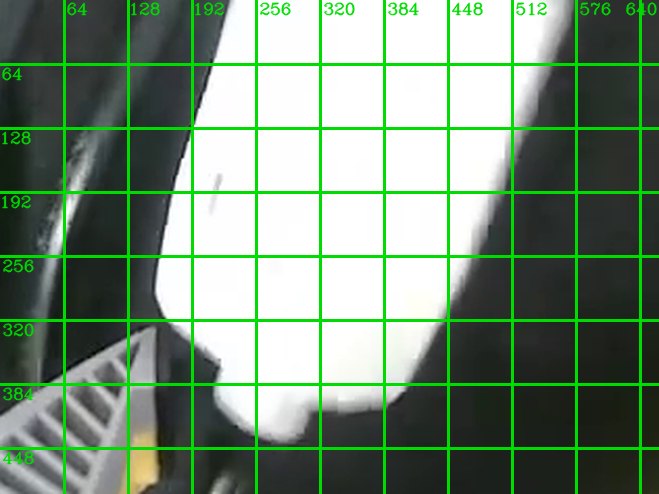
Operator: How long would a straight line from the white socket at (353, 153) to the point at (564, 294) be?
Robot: 0.032 m.
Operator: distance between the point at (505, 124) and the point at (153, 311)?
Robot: 0.050 m.
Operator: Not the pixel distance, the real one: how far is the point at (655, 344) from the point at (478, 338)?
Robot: 0.021 m.
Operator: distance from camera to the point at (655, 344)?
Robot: 0.122 m.
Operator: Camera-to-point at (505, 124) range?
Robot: 0.113 m.
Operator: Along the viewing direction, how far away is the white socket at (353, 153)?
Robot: 0.111 m.
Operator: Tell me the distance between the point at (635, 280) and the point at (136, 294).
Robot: 0.062 m.
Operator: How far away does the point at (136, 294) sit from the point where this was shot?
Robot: 0.122 m.
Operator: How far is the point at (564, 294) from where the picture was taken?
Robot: 0.121 m.
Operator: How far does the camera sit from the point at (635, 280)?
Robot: 0.121 m.
